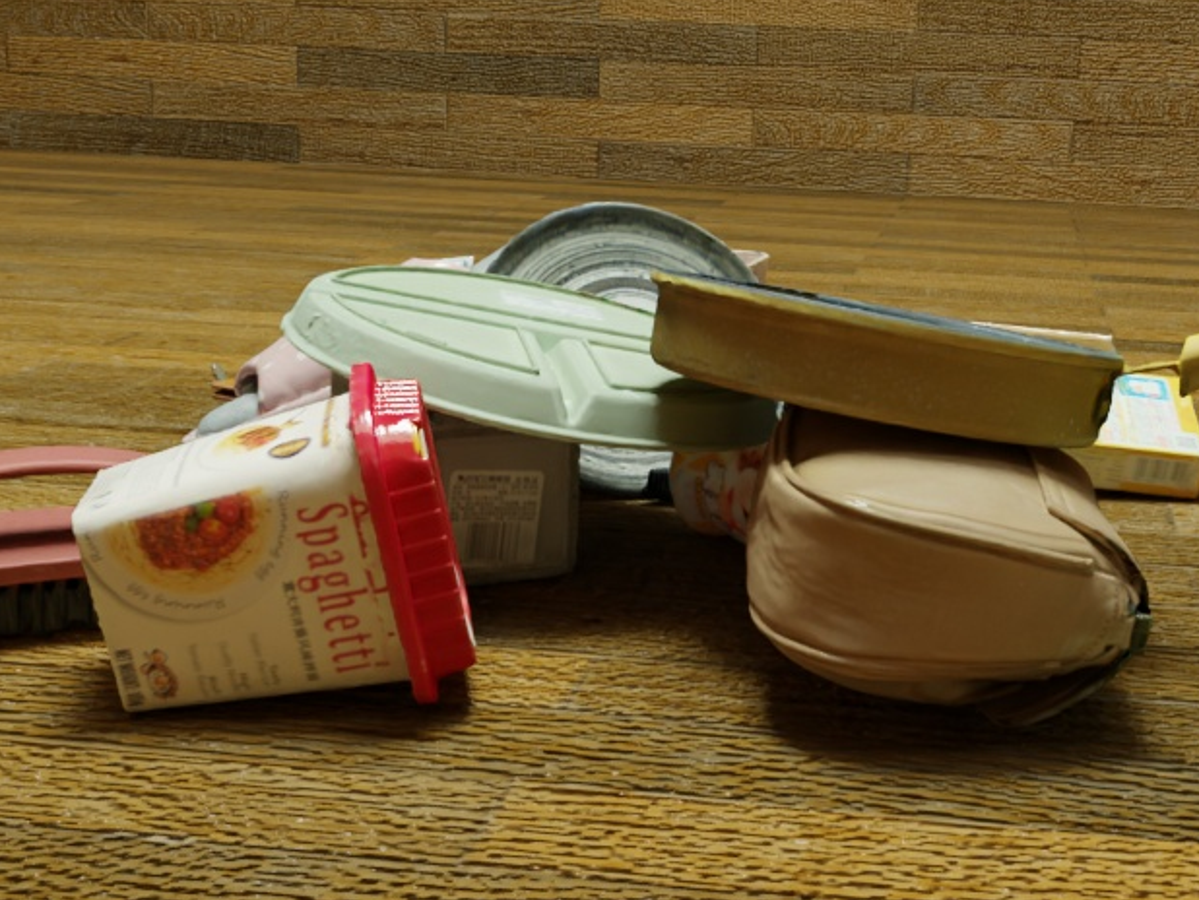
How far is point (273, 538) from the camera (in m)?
0.60
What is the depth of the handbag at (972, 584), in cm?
70.4
